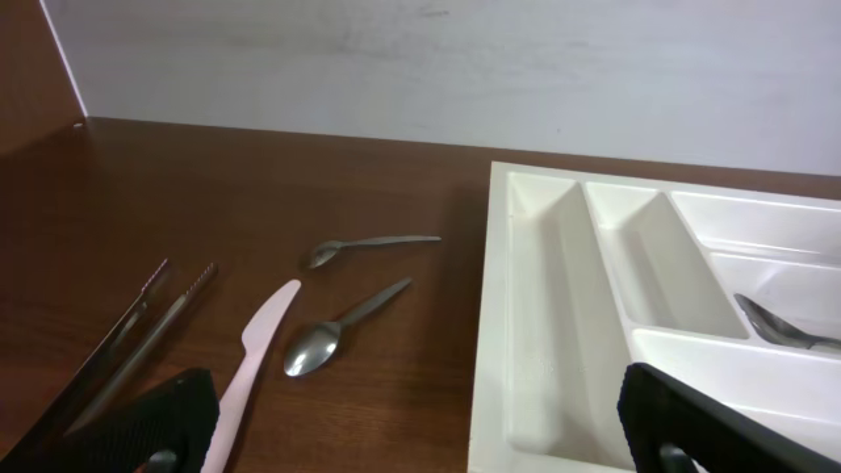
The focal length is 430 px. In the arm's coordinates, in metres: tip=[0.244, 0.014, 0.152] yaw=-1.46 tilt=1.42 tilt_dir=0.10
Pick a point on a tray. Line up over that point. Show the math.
Tray: at (623, 255)
Spot straight below the gripper: below the image
Gap right in the image ≈ 0.206 m
Gap up in the image ≈ 0.272 m
Image right, in the arm's axes = (cos(yaw), sin(yaw)) = (cos(-1.46), sin(-1.46)) = (0.111, -0.994)
Image up, in the arm's axes = (-sin(yaw), cos(yaw)) = (0.994, 0.111)
Move = gap right * image right + gap up * image up = 0.206 * (0.111, -0.994) + 0.272 * (0.994, 0.111) = (0.293, -0.175) m
Target = tip + move = (0.244, 0.014) + (0.293, -0.175) = (0.537, -0.161) m
Length of the move = sqrt(0.293^2 + (-0.175)^2) = 0.341 m
Already lined up (within 0.02 m)? 0.341 >= 0.02, so no
